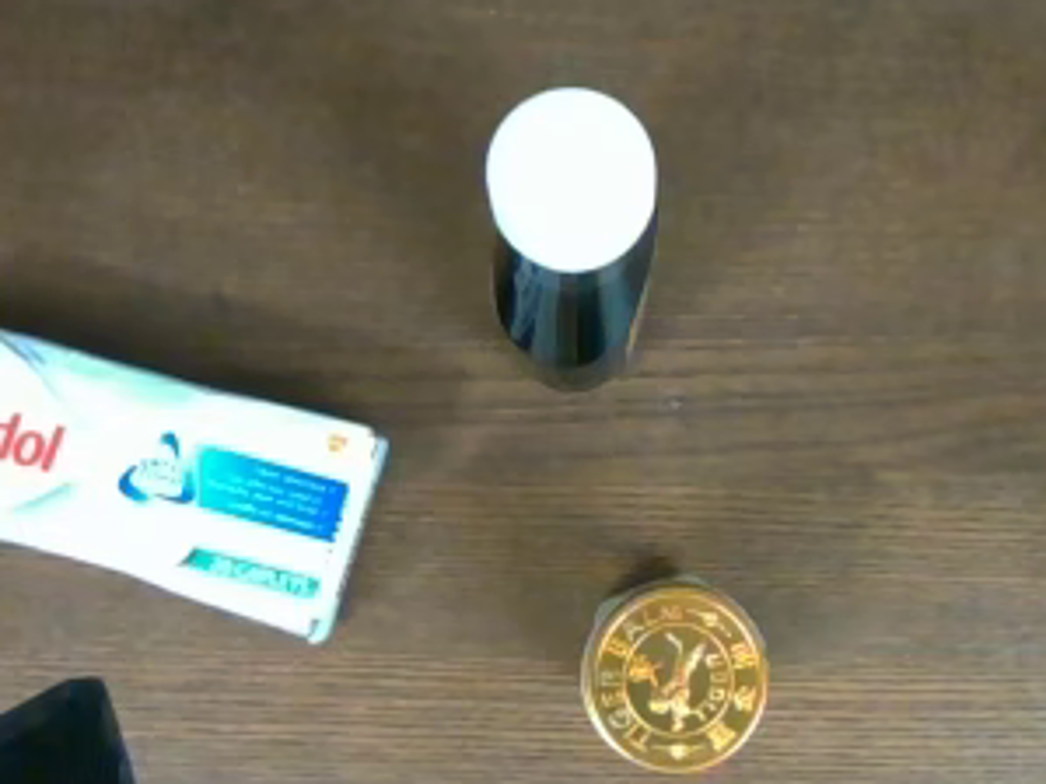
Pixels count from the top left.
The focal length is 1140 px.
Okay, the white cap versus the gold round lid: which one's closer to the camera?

The white cap.

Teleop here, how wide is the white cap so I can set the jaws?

Around 30 millimetres.

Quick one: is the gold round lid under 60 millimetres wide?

Yes.

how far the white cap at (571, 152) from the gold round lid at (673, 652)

Around 110 millimetres.

